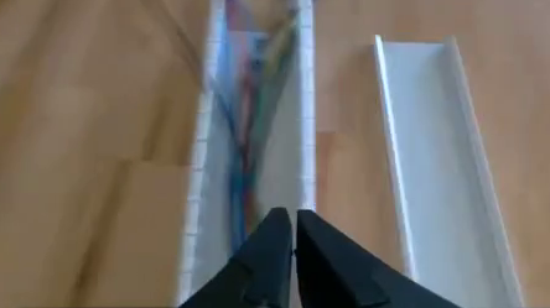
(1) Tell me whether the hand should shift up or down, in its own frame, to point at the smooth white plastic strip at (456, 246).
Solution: down
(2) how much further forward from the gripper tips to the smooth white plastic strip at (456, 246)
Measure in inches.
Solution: 3.1
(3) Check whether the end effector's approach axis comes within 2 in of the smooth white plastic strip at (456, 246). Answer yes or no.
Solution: No
